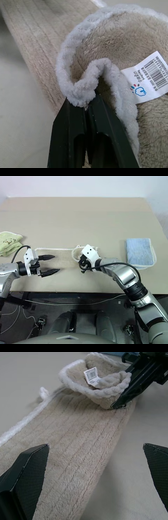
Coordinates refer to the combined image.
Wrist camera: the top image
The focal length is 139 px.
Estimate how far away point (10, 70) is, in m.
0.145
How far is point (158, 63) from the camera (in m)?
0.094
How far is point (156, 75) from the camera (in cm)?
9.1
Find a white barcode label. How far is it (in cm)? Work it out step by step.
Pixel: (152, 75)
Edges: (141, 61), (159, 96)
Size in the image = √((159 − 141)² + (96 − 61)²) = 39 px
Real size ≈ 2.7 cm
Distance from the camera = focal length × real size ÷ size in the image = 139 × 2.7 ÷ 39 = 9.6 cm
